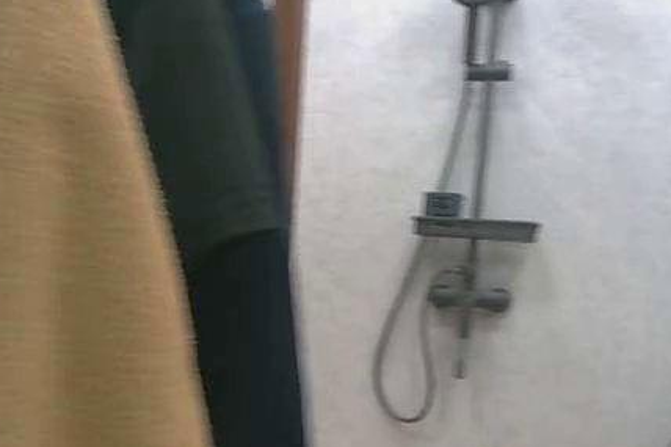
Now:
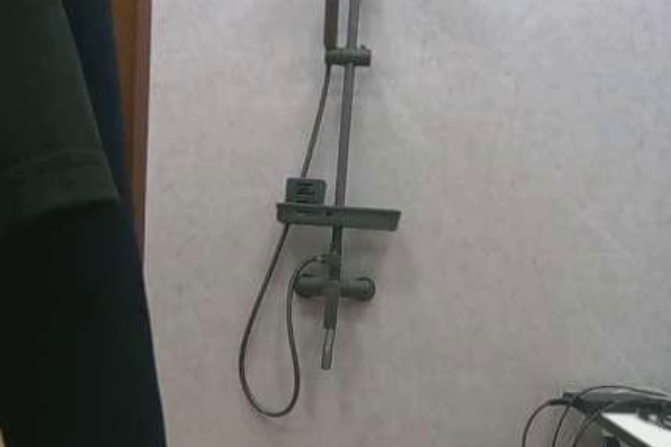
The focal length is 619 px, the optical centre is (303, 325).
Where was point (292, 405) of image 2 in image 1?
[425, 412]
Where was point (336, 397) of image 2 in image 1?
[469, 406]
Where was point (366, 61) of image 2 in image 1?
[506, 76]
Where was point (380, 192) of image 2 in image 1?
[518, 203]
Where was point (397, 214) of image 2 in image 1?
[535, 226]
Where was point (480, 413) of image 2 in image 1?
[622, 430]
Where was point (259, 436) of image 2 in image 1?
[392, 441]
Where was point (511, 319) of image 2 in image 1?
[659, 333]
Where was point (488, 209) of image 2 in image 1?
[635, 219]
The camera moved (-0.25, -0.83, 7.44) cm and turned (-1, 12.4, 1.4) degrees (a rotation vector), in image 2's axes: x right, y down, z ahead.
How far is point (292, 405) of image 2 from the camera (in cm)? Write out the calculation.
Match in image 1: (425, 412)
Lens distortion: small
With the camera's turn undone = (425, 412) rotated by (1, -12.4, -1.4) degrees = (291, 398)
Disparity in y = 398 - 405 = -7 px, too small to triangulate
Estimated depth ≈ 150.5 cm
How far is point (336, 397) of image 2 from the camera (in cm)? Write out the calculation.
Match in image 1: (469, 406)
Lens distortion: small
With the camera's turn undone = (469, 406) rotated by (1, -12.4, -1.4) degrees = (333, 390)
Disparity in y = 390 - 397 = -7 px, too small to triangulate
Estimated depth ≈ 154.0 cm
